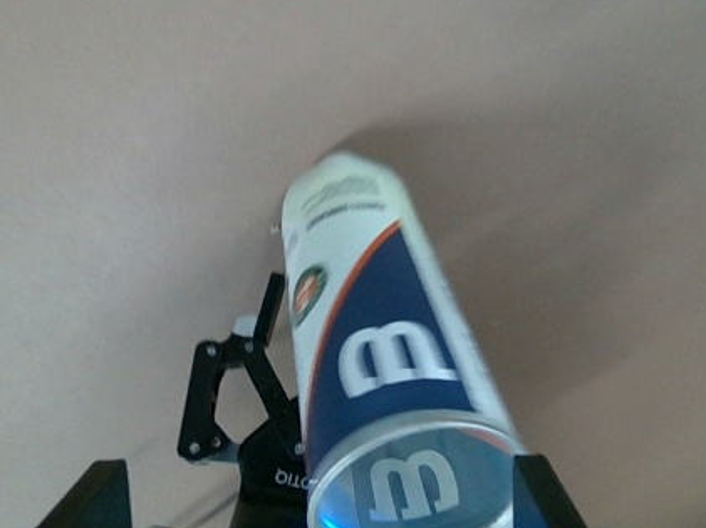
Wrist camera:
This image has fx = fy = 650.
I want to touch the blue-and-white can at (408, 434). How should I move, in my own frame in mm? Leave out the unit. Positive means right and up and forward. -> (23, 1, 17)
